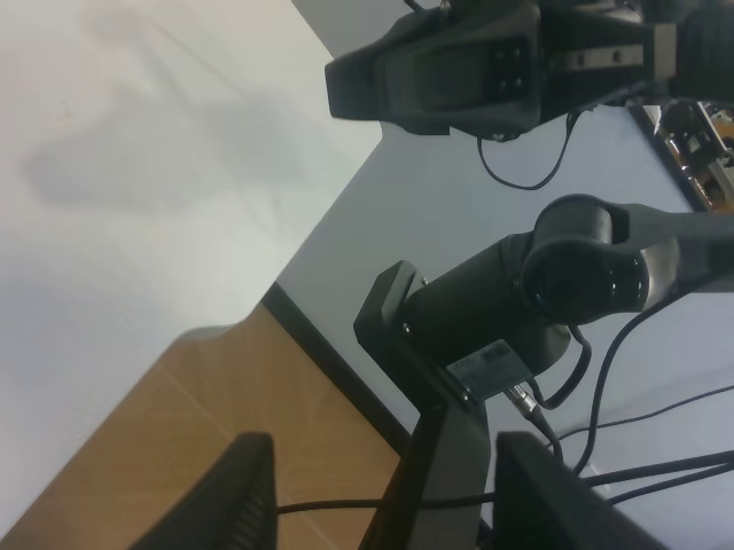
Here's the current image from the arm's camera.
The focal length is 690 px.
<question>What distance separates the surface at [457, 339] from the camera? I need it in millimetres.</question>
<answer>Approx. 488 mm</answer>
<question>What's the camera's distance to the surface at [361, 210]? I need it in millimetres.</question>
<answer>Approx. 1151 mm</answer>
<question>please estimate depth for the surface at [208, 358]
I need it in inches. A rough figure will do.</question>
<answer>Approx. 46 in</answer>
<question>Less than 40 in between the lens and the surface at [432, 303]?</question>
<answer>Yes</answer>
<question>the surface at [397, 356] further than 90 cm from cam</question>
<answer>No</answer>
